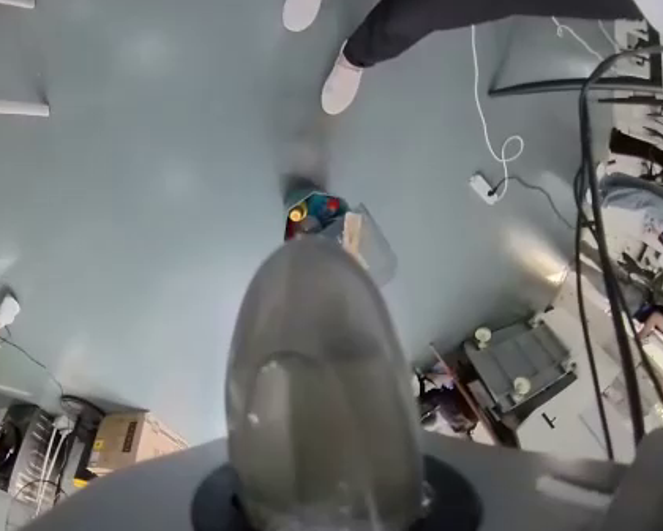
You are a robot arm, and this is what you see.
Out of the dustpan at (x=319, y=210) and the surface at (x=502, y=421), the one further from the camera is the surface at (x=502, y=421).
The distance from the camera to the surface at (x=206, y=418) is 1.41 m.
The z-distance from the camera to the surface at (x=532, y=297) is 1.80 m.
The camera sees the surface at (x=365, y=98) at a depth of 0.79 m.
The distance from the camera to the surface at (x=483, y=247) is 1.30 m.
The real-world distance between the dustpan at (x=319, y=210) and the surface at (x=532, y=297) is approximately 2.15 m.
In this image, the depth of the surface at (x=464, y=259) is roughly 1.31 m.
